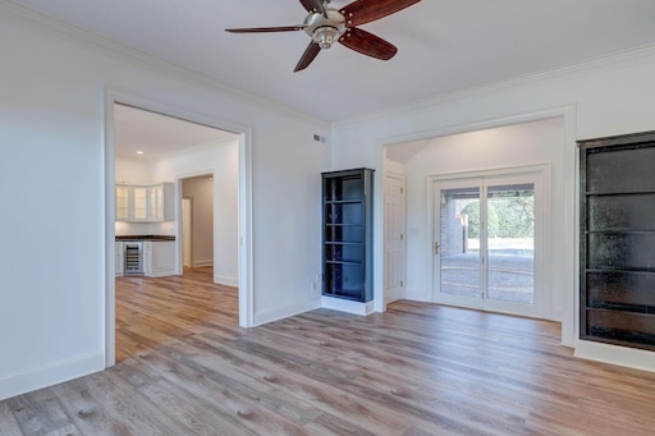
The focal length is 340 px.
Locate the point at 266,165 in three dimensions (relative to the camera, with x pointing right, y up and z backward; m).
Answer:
(-0.80, 0.67, -4.48)

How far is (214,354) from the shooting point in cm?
322

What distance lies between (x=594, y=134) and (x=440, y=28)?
1.91 metres

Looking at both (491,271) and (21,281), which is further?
(491,271)

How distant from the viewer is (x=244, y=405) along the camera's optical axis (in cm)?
232

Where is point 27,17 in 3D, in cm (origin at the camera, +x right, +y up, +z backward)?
(-223, 149, -249)

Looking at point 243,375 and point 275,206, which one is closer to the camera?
point 243,375

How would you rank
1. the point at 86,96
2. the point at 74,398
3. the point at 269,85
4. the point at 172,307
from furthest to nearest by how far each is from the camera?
the point at 172,307 > the point at 269,85 > the point at 86,96 > the point at 74,398

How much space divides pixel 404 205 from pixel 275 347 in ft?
11.3

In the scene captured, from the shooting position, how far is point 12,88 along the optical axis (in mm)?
2430

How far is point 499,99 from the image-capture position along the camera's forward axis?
407cm

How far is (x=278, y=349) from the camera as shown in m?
3.41

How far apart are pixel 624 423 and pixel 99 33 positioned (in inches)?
187

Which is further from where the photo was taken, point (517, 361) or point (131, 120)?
point (131, 120)

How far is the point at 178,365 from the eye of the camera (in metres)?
2.96

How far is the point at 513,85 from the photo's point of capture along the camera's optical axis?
13.0 ft

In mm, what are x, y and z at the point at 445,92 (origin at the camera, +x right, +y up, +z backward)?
(1393, 1483, -4270)

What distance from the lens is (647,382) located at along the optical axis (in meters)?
2.85

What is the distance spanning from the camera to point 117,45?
297cm

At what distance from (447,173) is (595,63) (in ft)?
7.61

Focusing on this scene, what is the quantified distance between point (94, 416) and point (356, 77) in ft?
12.2

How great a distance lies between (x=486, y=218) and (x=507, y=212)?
0.27 metres

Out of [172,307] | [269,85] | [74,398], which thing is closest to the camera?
[74,398]
